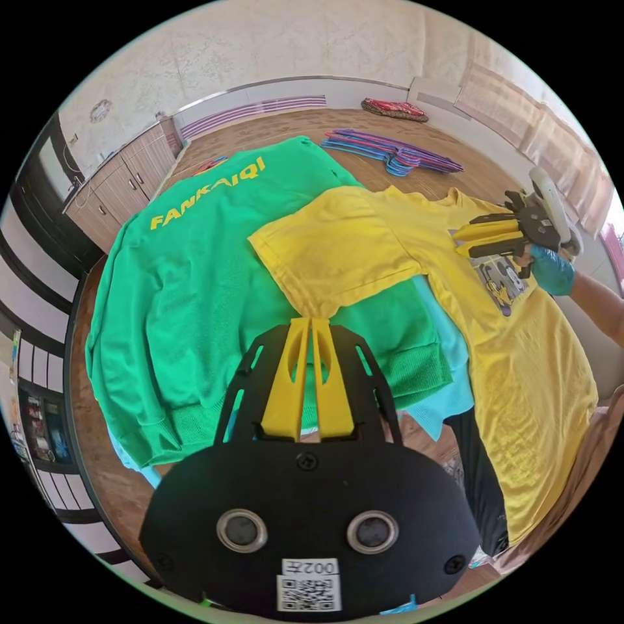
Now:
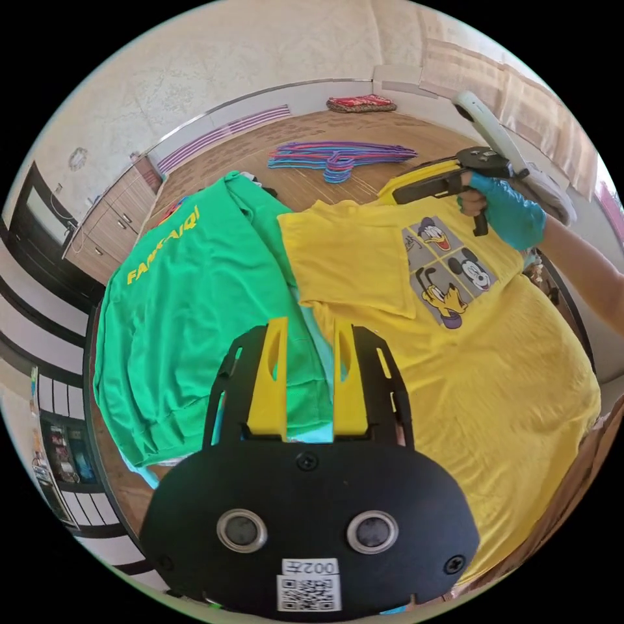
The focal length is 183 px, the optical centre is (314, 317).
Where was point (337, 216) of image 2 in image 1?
[411, 204]
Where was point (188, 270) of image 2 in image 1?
[249, 217]
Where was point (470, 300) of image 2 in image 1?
[514, 297]
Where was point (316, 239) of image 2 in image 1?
[405, 218]
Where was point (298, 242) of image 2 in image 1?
[393, 215]
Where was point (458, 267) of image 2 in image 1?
[504, 270]
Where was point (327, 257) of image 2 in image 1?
[421, 235]
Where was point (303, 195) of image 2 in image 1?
[369, 178]
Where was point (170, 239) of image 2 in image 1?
[221, 185]
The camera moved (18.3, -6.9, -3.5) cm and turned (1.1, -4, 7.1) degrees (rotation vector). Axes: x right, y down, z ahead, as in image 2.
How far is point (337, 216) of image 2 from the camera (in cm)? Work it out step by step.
In image 1: (411, 204)
Lens distortion: too large to triangulate
Depth by eye ≈ 39.9 cm
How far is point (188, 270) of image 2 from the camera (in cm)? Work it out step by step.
In image 1: (249, 217)
Lens distortion: too large to triangulate
Depth by eye ≈ 38.3 cm
